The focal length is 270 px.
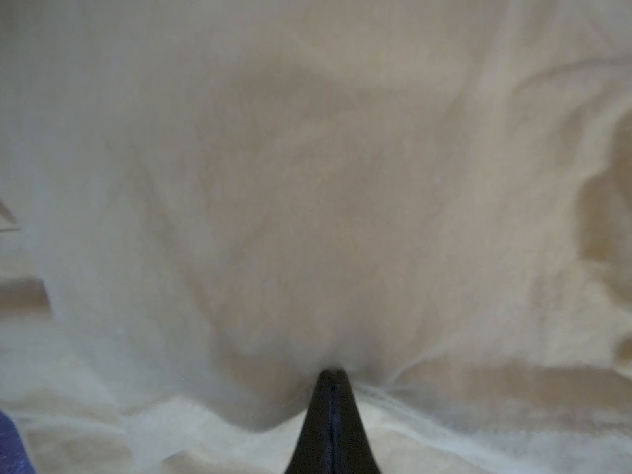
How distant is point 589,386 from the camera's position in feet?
0.258

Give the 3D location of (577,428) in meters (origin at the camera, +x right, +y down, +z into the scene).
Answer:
(0.085, 0.058, 0.080)

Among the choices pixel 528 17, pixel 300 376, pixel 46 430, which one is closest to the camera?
pixel 528 17

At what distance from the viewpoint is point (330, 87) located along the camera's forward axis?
7.1cm

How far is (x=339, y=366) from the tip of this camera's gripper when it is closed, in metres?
0.012

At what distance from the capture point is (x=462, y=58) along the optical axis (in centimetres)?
6.5

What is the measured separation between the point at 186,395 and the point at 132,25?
110 millimetres

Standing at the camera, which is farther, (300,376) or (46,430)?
(46,430)

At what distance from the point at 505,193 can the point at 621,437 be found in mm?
84

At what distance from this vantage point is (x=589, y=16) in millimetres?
58

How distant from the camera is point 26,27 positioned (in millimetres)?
77

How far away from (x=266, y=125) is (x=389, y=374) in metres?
0.082

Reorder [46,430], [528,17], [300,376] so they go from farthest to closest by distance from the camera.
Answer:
[46,430] → [300,376] → [528,17]

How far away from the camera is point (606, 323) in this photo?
7.3cm

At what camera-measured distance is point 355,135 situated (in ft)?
0.242

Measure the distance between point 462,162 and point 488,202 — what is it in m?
0.013

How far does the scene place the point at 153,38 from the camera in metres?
0.074

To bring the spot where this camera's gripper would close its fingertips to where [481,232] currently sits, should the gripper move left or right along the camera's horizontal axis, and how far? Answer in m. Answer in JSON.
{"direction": "right", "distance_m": 0.043}

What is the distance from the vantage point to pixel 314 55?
0.229 feet

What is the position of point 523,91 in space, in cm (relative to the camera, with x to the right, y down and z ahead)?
(5.3, -3.5, 6.5)

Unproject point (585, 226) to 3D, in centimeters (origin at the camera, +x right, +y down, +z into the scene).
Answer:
(7.6, -0.3, 6.9)

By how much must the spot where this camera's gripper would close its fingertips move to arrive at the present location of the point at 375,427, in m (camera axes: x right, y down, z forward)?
(0.017, 0.015, 0.003)

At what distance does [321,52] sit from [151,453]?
148 mm

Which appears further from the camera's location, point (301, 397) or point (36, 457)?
point (36, 457)

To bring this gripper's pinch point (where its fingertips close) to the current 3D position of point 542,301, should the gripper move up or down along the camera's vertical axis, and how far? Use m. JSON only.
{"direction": "up", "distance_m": 0.033}

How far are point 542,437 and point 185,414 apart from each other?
12.4cm

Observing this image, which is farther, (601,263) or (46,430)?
(46,430)
